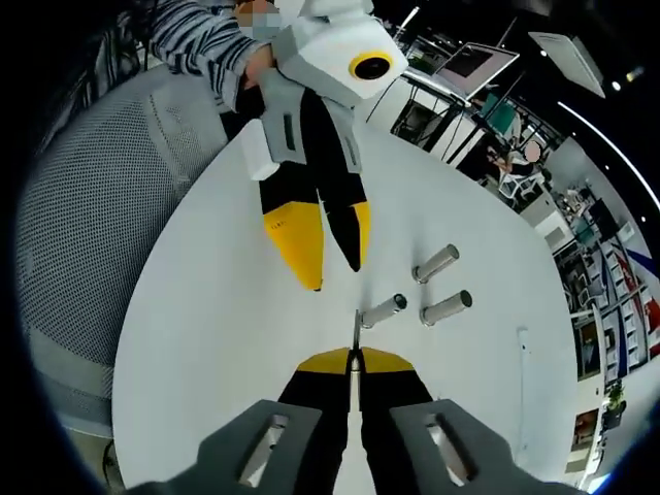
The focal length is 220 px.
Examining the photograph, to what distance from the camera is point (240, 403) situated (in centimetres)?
13.3

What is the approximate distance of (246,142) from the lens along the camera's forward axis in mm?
95

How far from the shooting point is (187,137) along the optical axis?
203 mm

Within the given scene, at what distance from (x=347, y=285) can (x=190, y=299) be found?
0.158 m

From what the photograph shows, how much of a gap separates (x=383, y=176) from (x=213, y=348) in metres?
0.344

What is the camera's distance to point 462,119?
1470mm

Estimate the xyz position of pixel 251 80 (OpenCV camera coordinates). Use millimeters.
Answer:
(-66, -123, 110)

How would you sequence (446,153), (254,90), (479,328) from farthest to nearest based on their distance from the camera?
(446,153), (479,328), (254,90)

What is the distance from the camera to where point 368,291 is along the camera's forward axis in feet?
0.762

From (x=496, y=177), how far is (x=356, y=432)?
100.16 inches

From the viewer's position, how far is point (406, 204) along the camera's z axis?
1.112ft

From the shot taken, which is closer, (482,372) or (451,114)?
(482,372)

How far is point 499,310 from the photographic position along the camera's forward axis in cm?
30.3

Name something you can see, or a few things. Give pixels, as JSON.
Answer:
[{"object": "cotter pin", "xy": [356, 330]}, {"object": "mesh chair", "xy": [94, 237]}]

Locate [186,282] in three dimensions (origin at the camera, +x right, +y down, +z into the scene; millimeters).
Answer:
(-147, 28, 165)

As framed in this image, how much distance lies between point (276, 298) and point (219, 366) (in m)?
0.084

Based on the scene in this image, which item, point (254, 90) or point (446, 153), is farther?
point (446, 153)

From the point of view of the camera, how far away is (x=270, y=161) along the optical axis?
0.092 m
